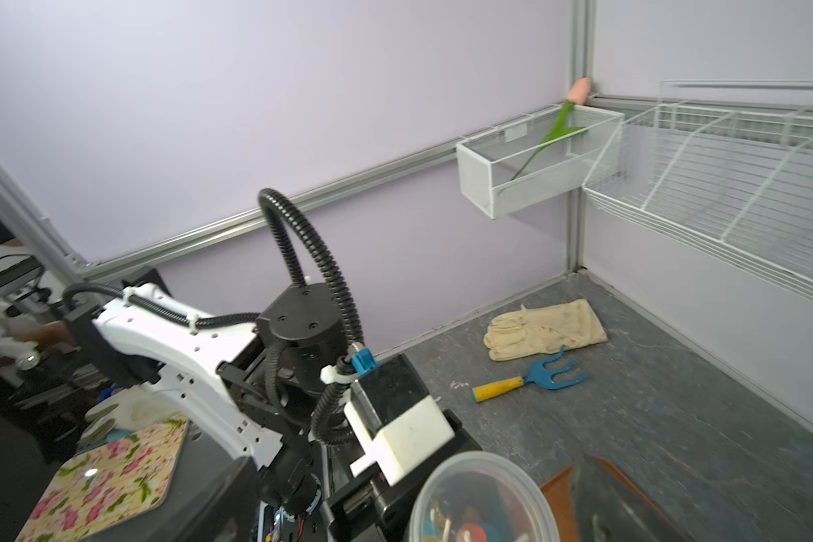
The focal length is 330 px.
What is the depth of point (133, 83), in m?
0.501
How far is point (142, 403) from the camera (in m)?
0.784
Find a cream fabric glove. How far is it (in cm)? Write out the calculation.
Pixel: (523, 333)
Edges: (484, 337), (598, 320)
Apparent size = sqrt((598 - 484)^2 + (337 - 320)^2) = 115 px
True size: about 24.5 cm
Depth = focal length * true size / apparent size = 330 * 24.5 / 115 = 70.3 cm
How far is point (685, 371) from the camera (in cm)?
59.9
